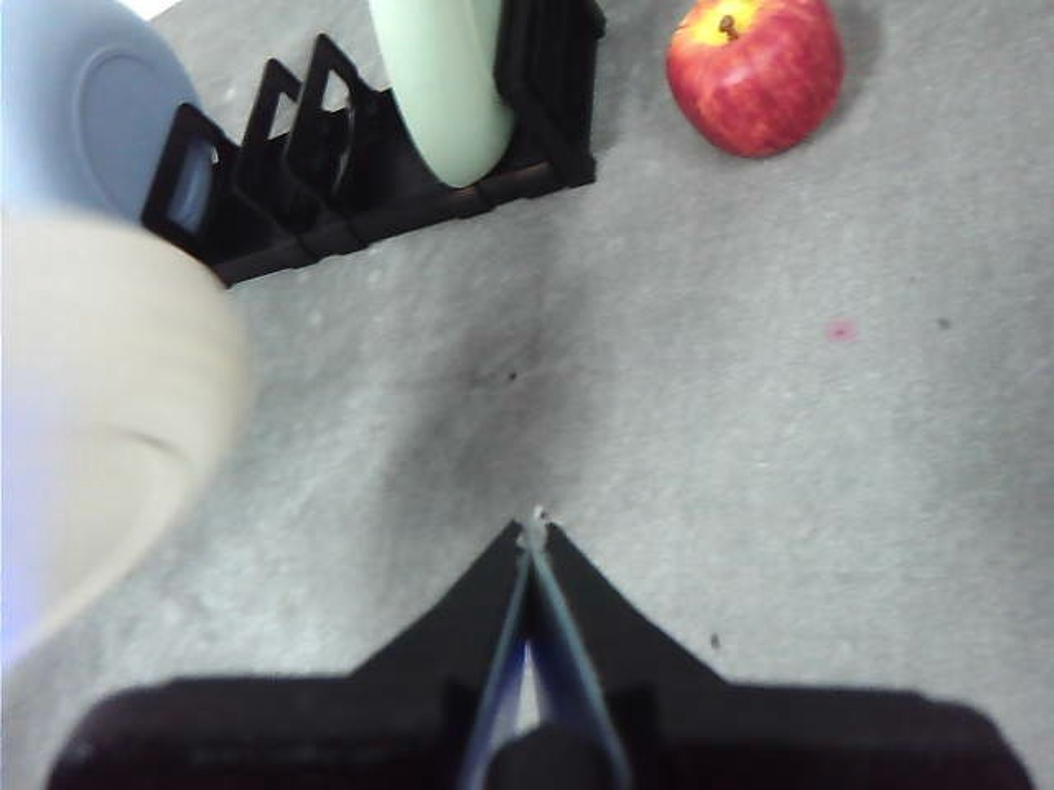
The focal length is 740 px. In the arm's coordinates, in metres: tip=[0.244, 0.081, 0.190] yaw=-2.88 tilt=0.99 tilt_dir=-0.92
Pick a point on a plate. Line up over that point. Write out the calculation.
Plate: at (83, 428)
Where the gripper would land: (784, 680)
Offset right in the picture ≈ -0.146 m
Offset up in the picture ≈ 0.051 m
Picture right, in the arm's axes = (cos(yaw), sin(yaw)) = (cos(-2.88), sin(-2.88)) = (-0.966, -0.259)
Picture up, in the arm's axes = (-sin(yaw), cos(yaw)) = (0.259, -0.966)
Move = offset right × picture right + offset up × picture up = -0.146 × (-0.966, -0.259) + 0.051 × (0.259, -0.966) = (0.154, -0.011) m
Target = tip + move = (0.244, 0.081) + (0.154, -0.011) = (0.398, 0.070) m
Length of the move = √(0.154² + (-0.011)²) = 0.154 m
Lined up before the move (within 0.02 m)? 0.154 ≥ 0.02, so no
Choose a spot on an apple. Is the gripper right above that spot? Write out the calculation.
Apple: at (756, 69)
Where the gripper would land: (784, 680)
Offset right in the picture ≈ 0.041 m (as if seen from straight overhead; perspective puts the point's pixel left of the landing spot)
Offset up in the picture ≈ 0.223 m
Picture right, in the arm's axes = (cos(yaw), sin(yaw)) = (cos(-2.88), sin(-2.88)) = (-0.966, -0.259)
Picture up, in the arm's axes = (-sin(yaw), cos(yaw)) = (0.259, -0.966)
Move = offset right × picture right + offset up × picture up = 0.041 × (-0.966, -0.259) + 0.223 × (0.259, -0.966) = (0.018, -0.226) m
Target = tip + move = (0.244, 0.081) + (0.018, -0.226) = (0.262, -0.145) m
Length of the move = √(0.018² + (-0.226)²) = 0.227 m
Lined up (within 0.02 m)? 0.227 ≥ 0.02, so no
